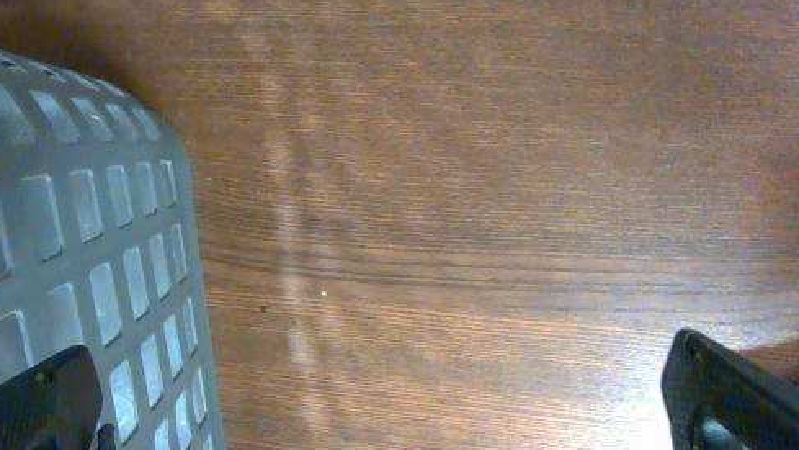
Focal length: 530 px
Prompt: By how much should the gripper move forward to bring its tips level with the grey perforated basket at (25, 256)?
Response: 5.3 cm

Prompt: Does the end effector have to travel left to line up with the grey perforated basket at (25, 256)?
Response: Yes

